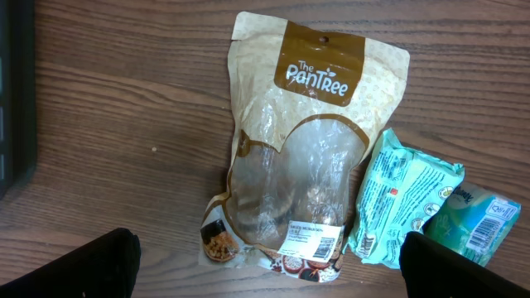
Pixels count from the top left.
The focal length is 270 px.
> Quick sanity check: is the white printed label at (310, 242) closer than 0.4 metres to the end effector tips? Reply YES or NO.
YES.
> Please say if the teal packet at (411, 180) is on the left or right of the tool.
right
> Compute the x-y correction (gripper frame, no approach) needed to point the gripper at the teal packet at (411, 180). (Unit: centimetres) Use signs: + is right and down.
12.3, 5.1
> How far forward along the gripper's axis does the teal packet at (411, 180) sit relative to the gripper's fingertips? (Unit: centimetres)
12.1
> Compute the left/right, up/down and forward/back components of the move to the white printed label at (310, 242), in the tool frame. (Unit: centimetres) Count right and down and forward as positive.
3.8, 10.1, 10.0
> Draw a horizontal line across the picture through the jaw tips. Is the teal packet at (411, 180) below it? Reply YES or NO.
NO.
